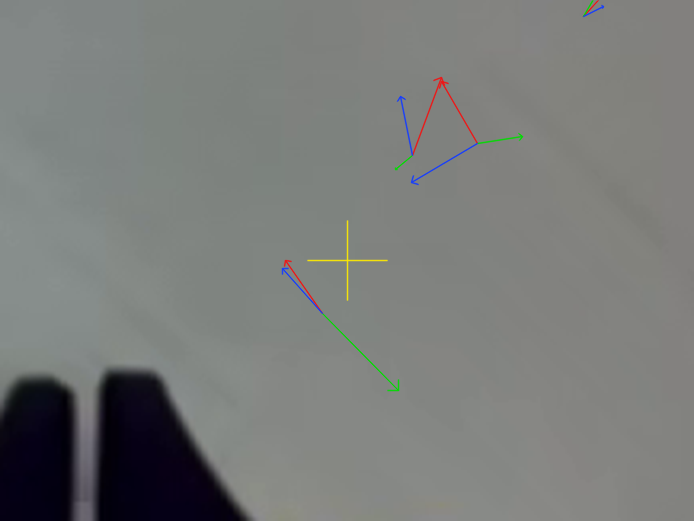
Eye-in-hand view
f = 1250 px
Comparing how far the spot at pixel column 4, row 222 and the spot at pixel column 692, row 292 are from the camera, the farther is the spot at pixel column 692, row 292.
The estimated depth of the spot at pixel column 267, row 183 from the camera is 19 in.
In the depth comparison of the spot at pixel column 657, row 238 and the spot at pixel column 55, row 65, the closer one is the spot at pixel column 55, row 65.
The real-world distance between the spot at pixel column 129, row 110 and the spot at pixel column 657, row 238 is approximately 10 in.
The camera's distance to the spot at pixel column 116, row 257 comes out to 18 in.
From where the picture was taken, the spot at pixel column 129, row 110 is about 19 in away.
